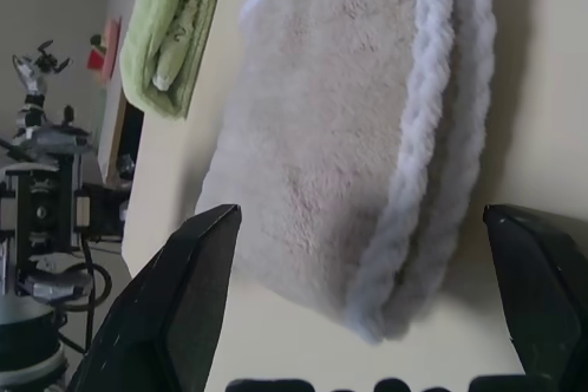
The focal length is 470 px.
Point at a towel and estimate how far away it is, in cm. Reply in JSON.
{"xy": [174, 6], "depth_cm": 40.2}
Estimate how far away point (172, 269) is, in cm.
9.4
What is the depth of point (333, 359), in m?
0.200
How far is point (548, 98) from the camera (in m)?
0.124
